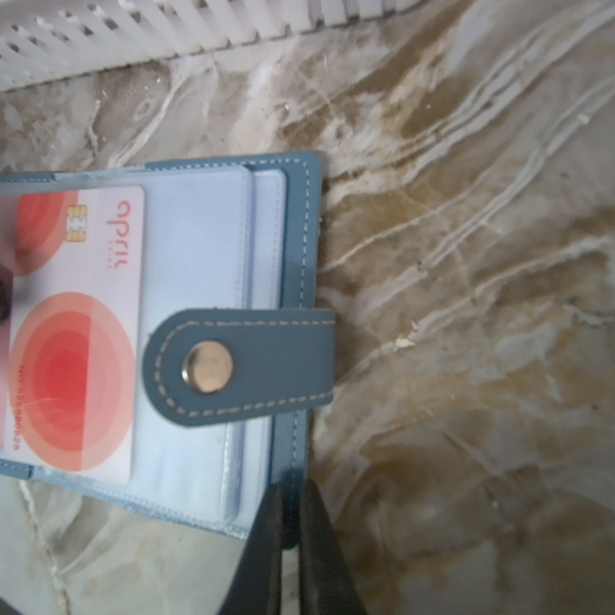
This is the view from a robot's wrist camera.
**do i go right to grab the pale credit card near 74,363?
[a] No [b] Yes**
a

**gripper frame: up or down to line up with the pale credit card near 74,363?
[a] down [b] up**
b

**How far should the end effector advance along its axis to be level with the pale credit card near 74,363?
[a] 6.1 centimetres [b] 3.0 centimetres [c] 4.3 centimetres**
b

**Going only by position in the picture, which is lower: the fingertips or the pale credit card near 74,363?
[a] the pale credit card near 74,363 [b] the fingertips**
b

